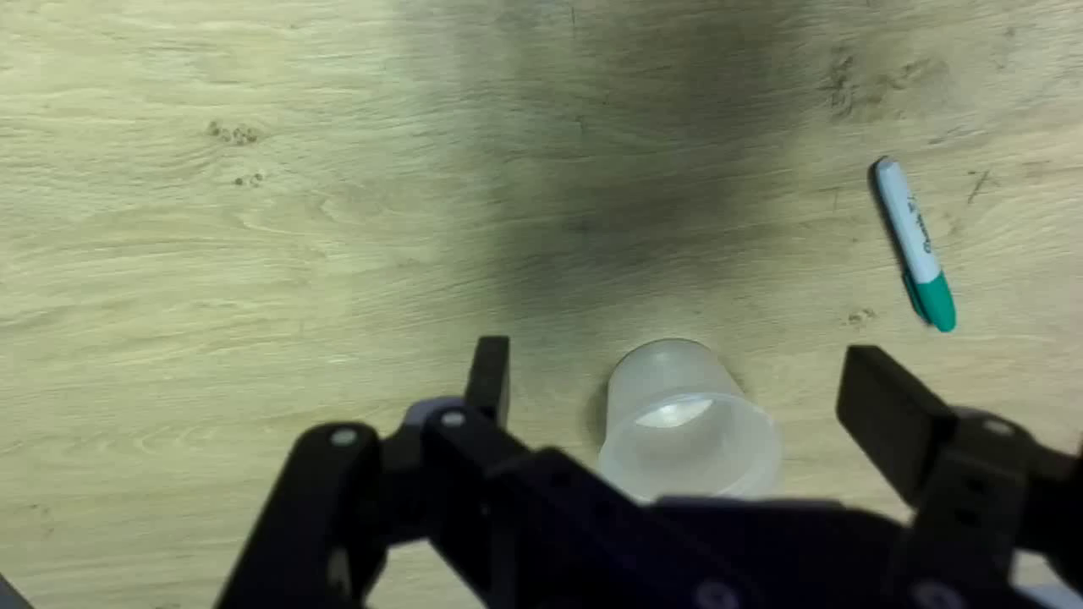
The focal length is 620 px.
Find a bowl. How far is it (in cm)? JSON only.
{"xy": [689, 431], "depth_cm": 46.3}
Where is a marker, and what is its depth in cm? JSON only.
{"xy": [915, 240], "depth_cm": 36.8}
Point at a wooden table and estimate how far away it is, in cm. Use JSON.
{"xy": [253, 287], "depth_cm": 38.2}
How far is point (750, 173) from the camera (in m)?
0.361
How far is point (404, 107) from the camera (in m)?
0.329
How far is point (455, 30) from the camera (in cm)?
31.0
